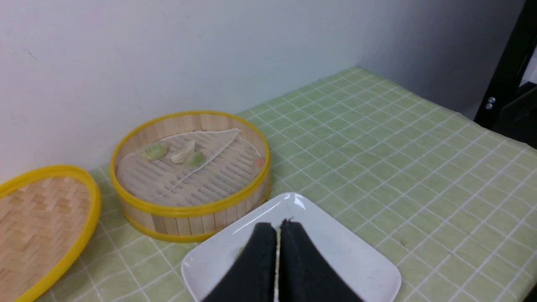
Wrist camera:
Query: As seen in the frame, should the basket @ column 172, row 223 be carried up or down to reach the plate @ column 370, row 274?
Result: down
Query: Is the basket @ column 172, row 223 narrower than a width of 350 mm? True or false?
Result: true
Query: When the plate @ column 370, row 274 is moved to the basket @ column 172, row 223, does it go right or left in the photo?
Result: left
